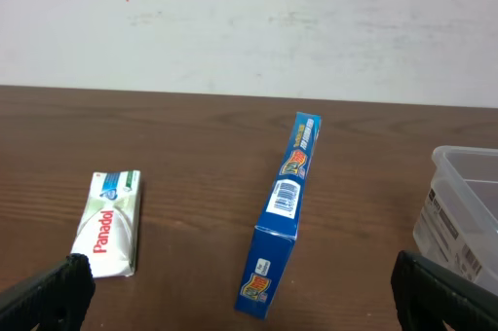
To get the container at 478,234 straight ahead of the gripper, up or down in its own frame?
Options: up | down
down
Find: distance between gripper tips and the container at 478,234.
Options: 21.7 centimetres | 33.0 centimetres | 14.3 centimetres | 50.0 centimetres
21.7 centimetres
